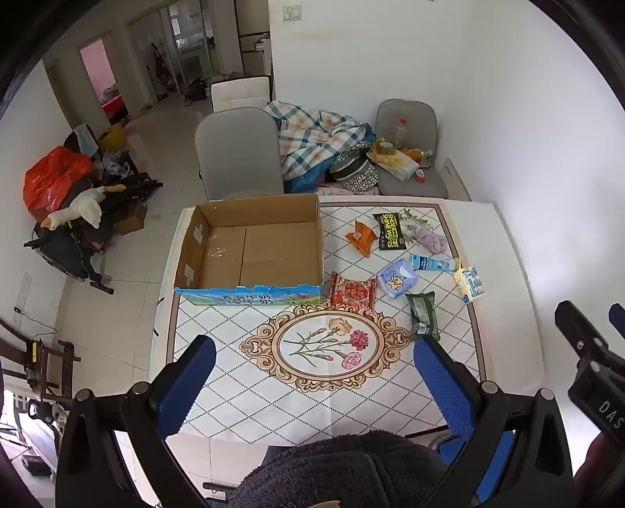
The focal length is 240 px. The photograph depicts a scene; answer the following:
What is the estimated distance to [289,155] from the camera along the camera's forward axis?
1040 millimetres

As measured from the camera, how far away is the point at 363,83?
96.1 centimetres

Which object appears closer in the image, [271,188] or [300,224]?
[300,224]

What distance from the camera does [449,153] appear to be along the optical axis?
1.07 m

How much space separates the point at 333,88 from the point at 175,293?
1.19 metres

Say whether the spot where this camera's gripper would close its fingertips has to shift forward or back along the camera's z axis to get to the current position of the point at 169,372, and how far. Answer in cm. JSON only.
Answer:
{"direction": "back", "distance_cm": 5.4}

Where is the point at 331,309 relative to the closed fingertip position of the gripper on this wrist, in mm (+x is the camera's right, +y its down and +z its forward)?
(40, 66, 419)

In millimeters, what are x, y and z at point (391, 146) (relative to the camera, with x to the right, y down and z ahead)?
(410, -636, 1120)

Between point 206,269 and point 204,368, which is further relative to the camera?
point 206,269

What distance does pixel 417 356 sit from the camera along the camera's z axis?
0.364 feet

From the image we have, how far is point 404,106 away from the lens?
1.02 meters

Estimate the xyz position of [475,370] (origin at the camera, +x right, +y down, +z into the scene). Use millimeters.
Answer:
(406, 262, 461)

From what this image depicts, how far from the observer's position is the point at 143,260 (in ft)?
4.63

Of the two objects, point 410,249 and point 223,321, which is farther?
point 410,249

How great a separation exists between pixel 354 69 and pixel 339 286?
43.38 inches

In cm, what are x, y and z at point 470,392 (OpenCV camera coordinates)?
(5.7, 4.6, 6.5)

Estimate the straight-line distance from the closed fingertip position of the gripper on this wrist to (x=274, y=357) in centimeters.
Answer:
41.1

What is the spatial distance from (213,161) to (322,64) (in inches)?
28.63

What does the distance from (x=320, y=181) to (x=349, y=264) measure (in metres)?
0.76

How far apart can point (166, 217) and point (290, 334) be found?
1631 mm

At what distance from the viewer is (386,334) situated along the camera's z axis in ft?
1.70

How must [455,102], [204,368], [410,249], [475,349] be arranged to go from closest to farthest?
[204,368]
[475,349]
[410,249]
[455,102]

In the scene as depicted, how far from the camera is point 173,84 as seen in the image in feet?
9.99

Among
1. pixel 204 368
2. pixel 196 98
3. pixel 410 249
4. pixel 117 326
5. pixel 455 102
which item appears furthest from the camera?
pixel 196 98

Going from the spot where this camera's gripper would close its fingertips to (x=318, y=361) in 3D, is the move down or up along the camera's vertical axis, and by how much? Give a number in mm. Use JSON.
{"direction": "down", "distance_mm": 173}

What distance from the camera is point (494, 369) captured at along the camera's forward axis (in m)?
0.46

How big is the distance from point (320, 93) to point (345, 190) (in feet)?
1.86
